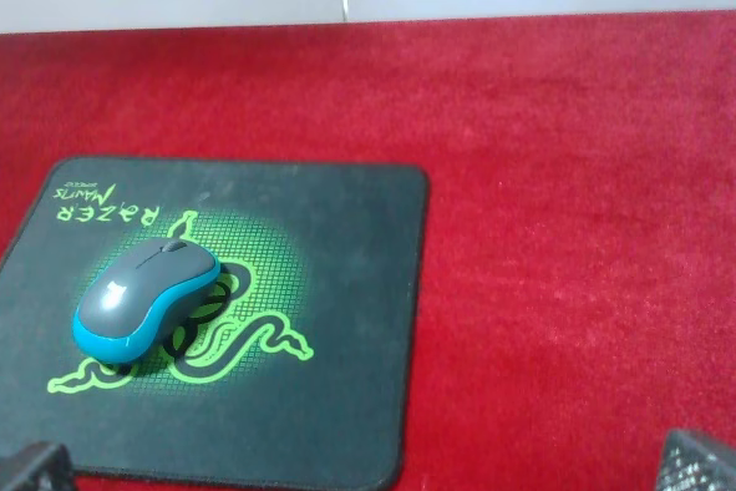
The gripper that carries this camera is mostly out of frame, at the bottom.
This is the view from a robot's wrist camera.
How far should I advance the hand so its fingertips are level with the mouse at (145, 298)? Approx. 28.0 cm
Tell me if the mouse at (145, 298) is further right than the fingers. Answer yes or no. No
